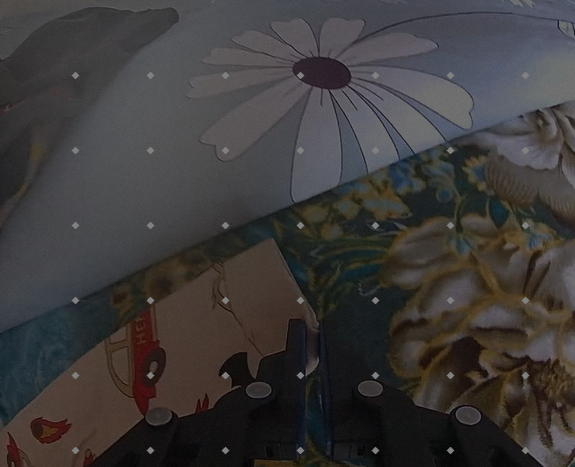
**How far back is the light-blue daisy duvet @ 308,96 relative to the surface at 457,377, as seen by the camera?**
5.1 centimeters

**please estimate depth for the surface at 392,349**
15.9 centimeters

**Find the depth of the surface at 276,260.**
19.4 centimeters

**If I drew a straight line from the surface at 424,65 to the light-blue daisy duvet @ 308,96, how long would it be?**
9.0 centimeters

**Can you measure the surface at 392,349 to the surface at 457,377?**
4.2 centimeters

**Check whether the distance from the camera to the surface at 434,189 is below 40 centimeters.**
Yes

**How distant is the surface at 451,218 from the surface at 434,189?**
2.6 centimeters

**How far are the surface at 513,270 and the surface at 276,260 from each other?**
15.3 centimeters

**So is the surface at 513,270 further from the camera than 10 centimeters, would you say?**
Yes

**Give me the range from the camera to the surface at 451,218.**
19.0 centimeters

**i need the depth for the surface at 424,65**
19.0 centimeters

